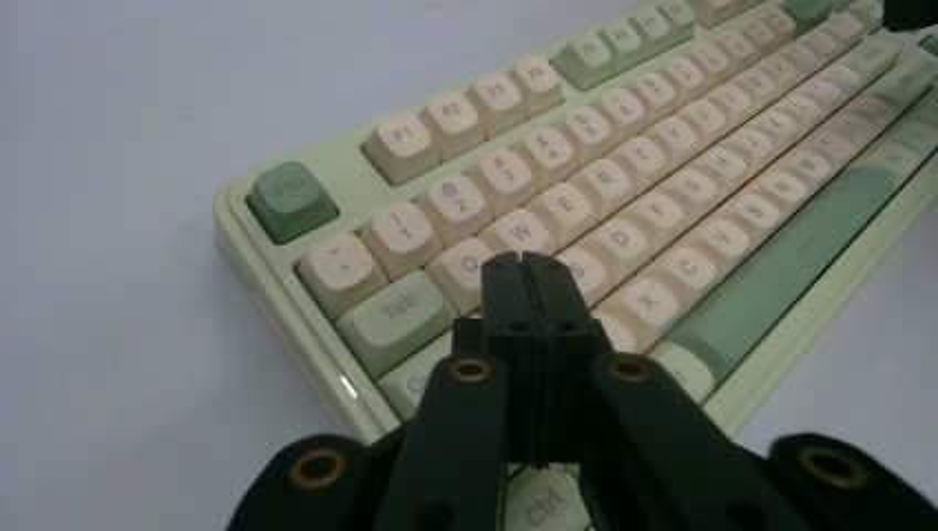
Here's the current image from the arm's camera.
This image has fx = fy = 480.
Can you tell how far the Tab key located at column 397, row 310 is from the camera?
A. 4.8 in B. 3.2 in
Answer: A
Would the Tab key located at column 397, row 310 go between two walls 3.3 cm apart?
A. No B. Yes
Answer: B
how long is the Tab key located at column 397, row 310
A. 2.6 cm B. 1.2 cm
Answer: A
